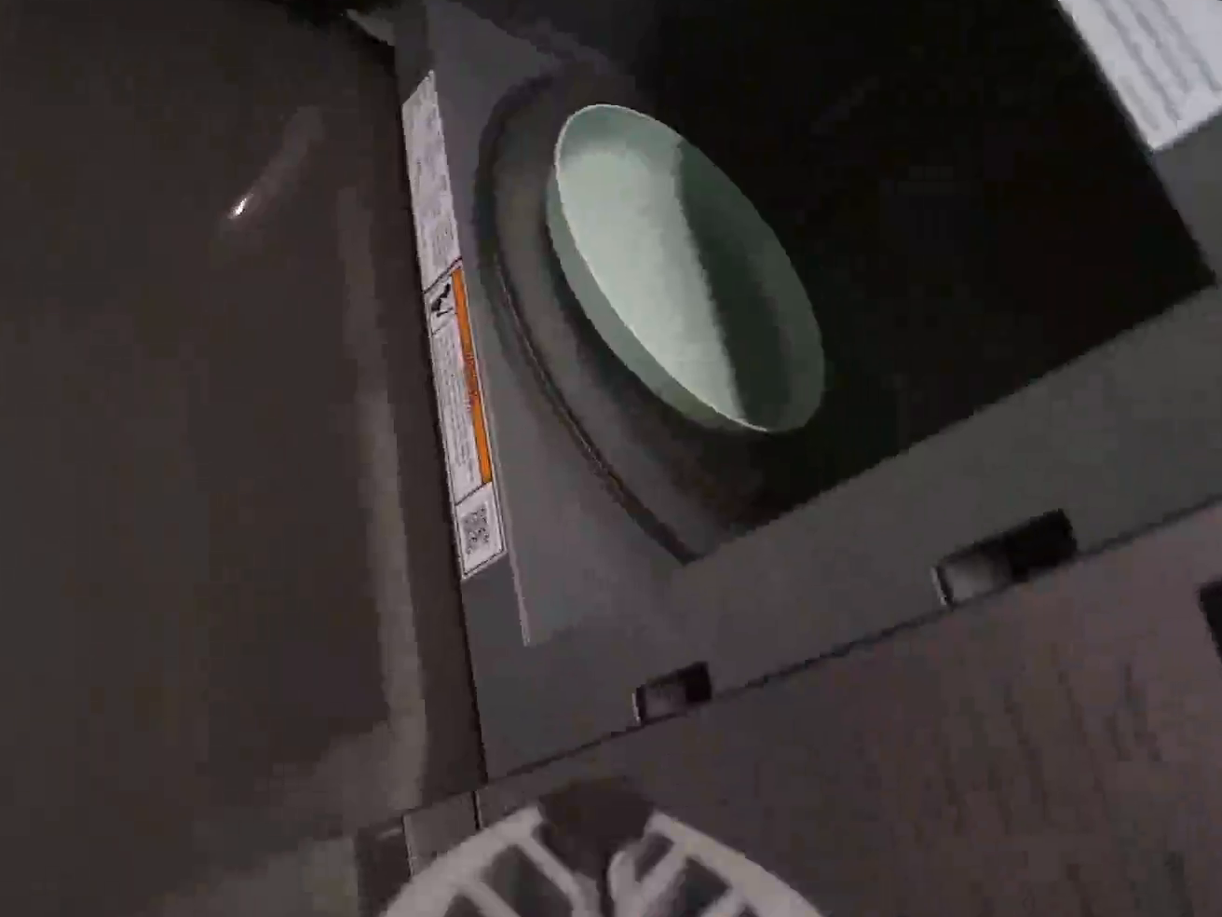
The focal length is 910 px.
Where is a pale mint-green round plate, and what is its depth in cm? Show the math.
Pixel: (672, 265)
Opposite edges: (561, 129), (801, 424)
Span in pixels = √((801 - 561)² + (424 - 129)²) = 380 px
Actual span ≈ 18.0 cm
Depth = focal length · actual span / span in pixels = 910 · 18.0 / 380 = 43.1 cm
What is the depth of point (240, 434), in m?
0.32
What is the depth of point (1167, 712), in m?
0.13
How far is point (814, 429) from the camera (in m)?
0.48
